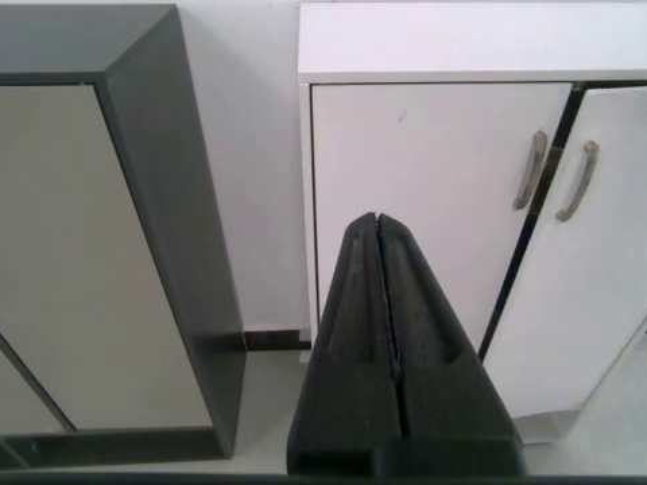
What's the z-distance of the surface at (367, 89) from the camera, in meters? 0.383 m.
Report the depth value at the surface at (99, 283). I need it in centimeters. 52.5 cm.
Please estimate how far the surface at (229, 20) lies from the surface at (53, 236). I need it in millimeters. 350 mm.
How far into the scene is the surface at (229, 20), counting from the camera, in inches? 23.6 in.
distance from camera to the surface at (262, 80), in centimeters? 64.9 cm.
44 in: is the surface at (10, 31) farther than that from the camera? No.
